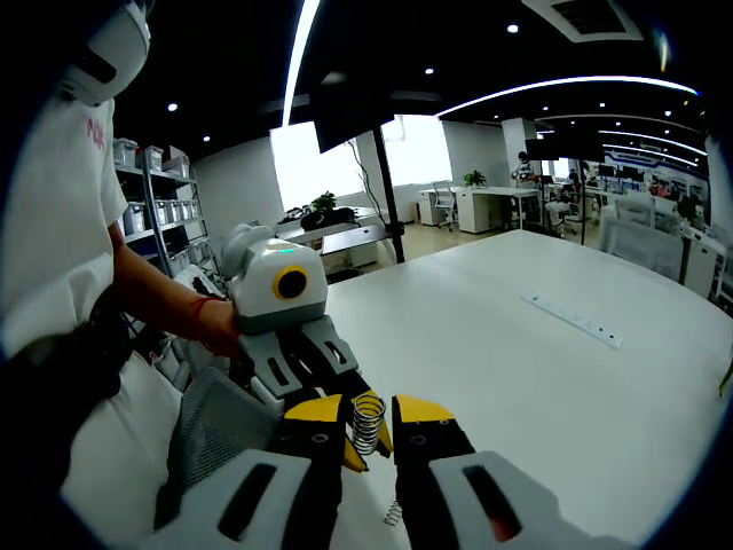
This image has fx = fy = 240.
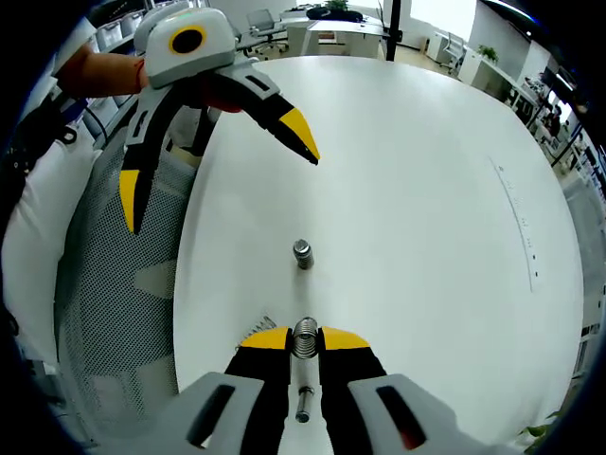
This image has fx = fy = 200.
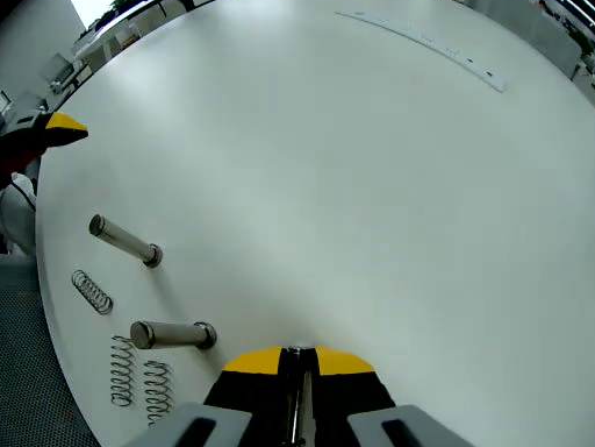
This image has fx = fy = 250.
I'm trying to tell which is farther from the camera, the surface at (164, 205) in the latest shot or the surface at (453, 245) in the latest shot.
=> the surface at (164, 205) in the latest shot
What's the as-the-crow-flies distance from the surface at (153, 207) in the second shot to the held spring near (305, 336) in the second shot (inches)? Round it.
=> about 10 inches
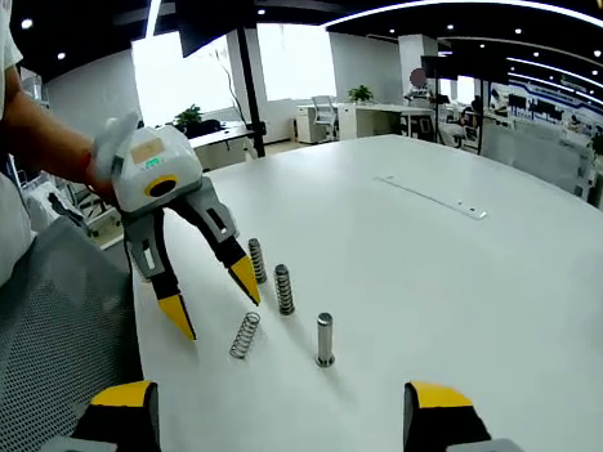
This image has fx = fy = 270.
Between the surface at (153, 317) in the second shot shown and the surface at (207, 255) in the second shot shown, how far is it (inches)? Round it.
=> about 5 inches
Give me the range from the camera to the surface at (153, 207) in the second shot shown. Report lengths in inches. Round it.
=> about 9 inches
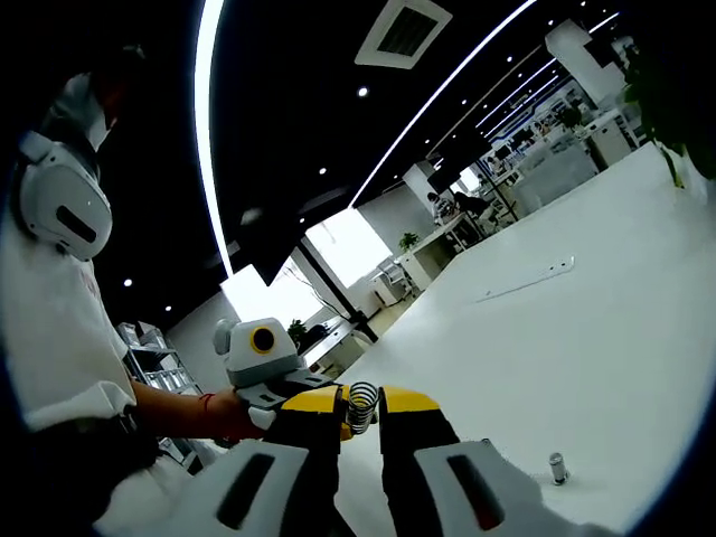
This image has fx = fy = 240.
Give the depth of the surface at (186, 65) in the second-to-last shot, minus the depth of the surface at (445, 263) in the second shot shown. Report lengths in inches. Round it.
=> 139 inches
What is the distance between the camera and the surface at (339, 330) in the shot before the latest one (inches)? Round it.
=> about 10 inches
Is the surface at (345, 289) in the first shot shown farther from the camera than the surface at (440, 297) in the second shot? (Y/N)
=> Y
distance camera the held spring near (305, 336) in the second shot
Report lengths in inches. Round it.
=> about 4 inches
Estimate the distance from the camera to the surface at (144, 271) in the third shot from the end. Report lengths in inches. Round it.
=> about 6 inches
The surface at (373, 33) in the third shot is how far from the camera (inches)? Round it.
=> about 10 inches
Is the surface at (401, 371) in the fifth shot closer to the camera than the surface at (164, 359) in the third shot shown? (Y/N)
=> N
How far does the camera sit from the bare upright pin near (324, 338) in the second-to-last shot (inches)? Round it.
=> about 8 inches
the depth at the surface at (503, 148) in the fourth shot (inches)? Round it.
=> about 33 inches
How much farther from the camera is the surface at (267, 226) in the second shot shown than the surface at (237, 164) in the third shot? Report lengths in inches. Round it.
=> 2 inches
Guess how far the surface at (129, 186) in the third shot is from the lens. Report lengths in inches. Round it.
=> about 7 inches
